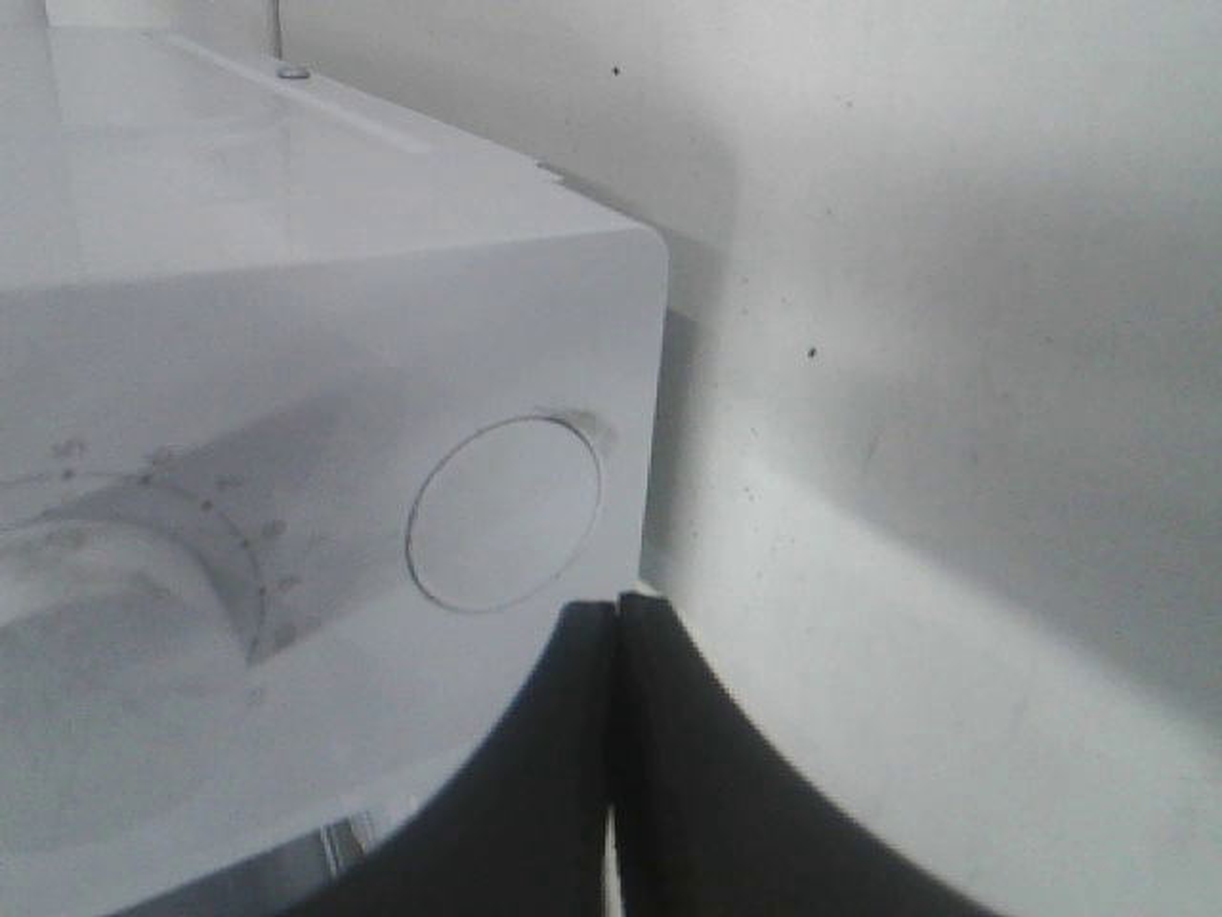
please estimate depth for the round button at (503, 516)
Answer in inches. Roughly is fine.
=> 6 in
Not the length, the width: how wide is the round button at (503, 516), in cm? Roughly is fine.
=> 3 cm
